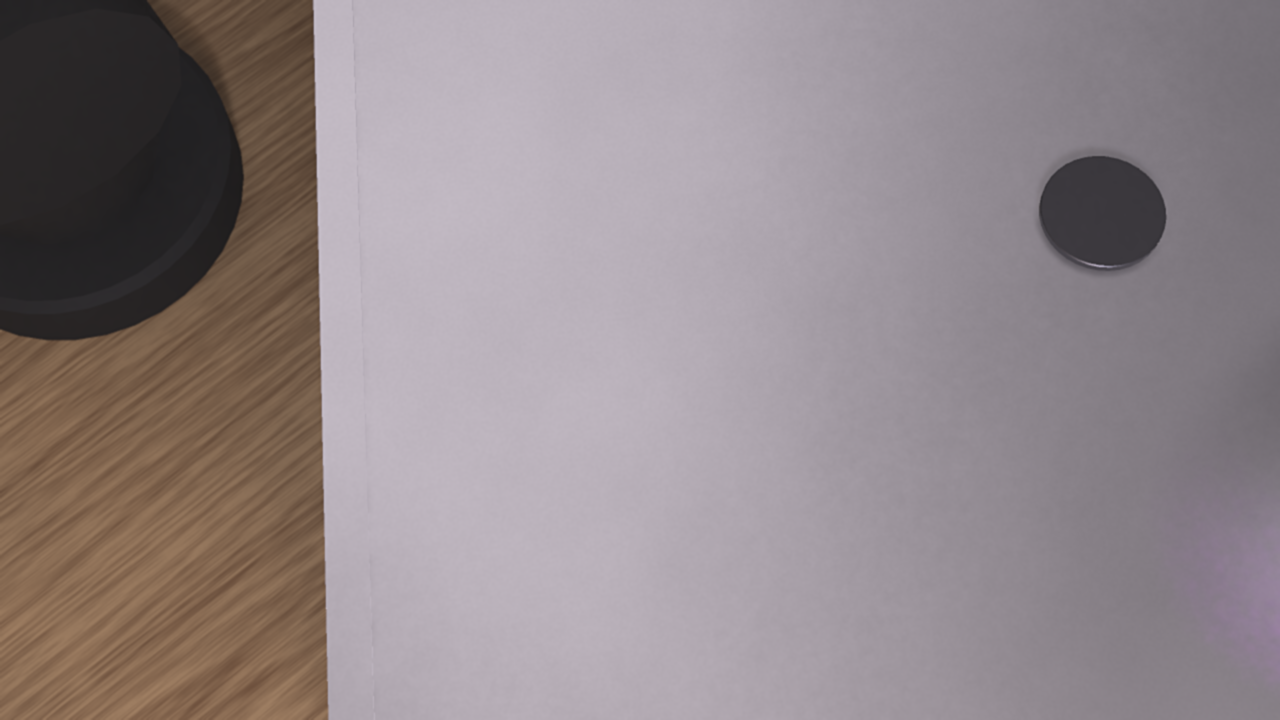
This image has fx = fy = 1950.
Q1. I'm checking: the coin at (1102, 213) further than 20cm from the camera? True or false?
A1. true

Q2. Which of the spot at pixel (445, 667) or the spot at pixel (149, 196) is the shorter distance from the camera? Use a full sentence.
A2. From the camera's viewpoint, the closer of the spot at pixel (445, 667) and the spot at pixel (149, 196) is the spot at pixel (445, 667).

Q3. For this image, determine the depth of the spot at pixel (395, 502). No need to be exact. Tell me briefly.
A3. The depth of the spot at pixel (395, 502) is 37cm.

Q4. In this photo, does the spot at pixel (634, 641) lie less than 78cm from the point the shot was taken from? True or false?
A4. true

